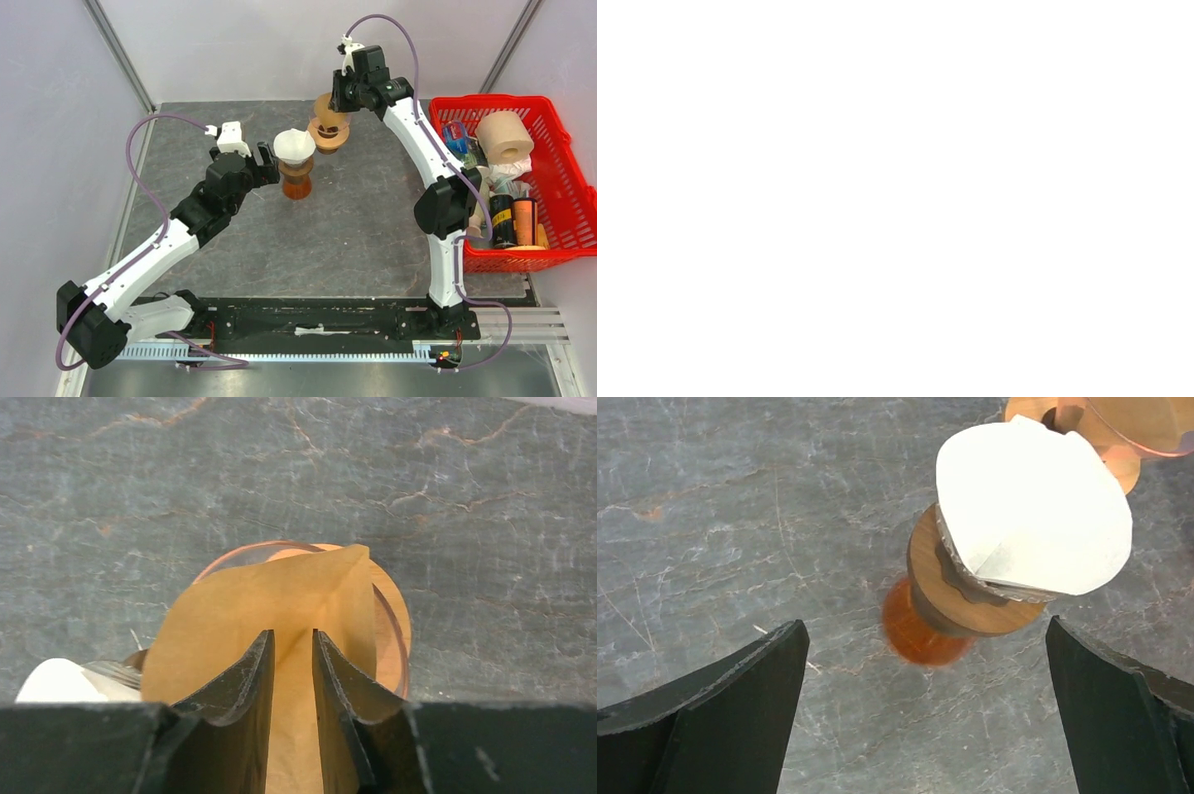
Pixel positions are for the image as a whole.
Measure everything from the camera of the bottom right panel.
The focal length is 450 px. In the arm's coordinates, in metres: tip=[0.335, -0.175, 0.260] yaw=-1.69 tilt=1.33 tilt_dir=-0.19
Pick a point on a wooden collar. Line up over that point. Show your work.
Wooden collar: pixel (953, 595)
Spot straight below the gripper: (850, 721)
Error right in the image ~ 0.043 m
Error up in the image ~ 0.058 m
Image right, in the arm's axes = (cos(yaw), sin(yaw)) = (cos(-1.69), sin(-1.69)) = (-0.119, -0.993)
Image up, in the arm's axes = (-sin(yaw), cos(yaw)) = (0.993, -0.119)
Move = error right * image right + error up * image up = 0.043 * (-0.119, -0.993) + 0.058 * (0.993, -0.119) = (0.052, -0.050) m
Target = tip + move = (0.335, -0.175) + (0.052, -0.050) = (0.387, -0.225) m
Length of the move = sqrt(0.052**2 + (-0.050)**2) = 0.072 m
Lined up already (within 0.02 m)? 0.072 >= 0.02, so no
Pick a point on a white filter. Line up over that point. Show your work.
White filter: pixel (1035, 514)
Spot straight below the gripper: (850, 721)
Error right in the image ~ 0.061 m
Error up in the image ~ 0.072 m
Image right, in the arm's axes = (cos(yaw), sin(yaw)) = (cos(-1.69), sin(-1.69)) = (-0.119, -0.993)
Image up, in the arm's axes = (-sin(yaw), cos(yaw)) = (0.993, -0.119)
Move = error right * image right + error up * image up = 0.061 * (-0.119, -0.993) + 0.072 * (0.993, -0.119) = (0.064, -0.069) m
Target = tip + move = (0.335, -0.175) + (0.064, -0.069) = (0.399, -0.244) m
Length of the move = sqrt(0.064**2 + (-0.069)**2) = 0.094 m
Lined up already (within 0.02 m)? 0.094 >= 0.02, so no
